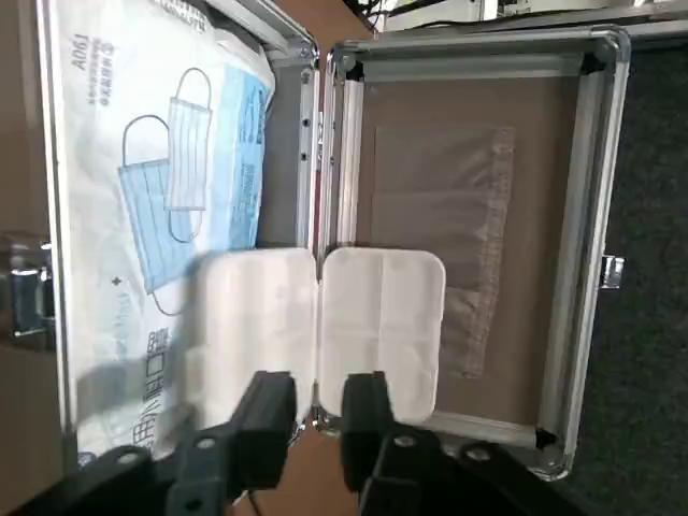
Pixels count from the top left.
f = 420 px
Of the open silver metal case near (590, 238) and the surface at (28, 129), the lower depth value goes to the surface at (28, 129).
The depth of the surface at (385, 361) is 10 inches.
The camera is separated from the surface at (454, 355) by 11 inches.
The picture puts the surface at (37, 213) at a depth of 5 inches.
Along the camera's viewing axis, the surface at (509, 311) is 10 inches out.
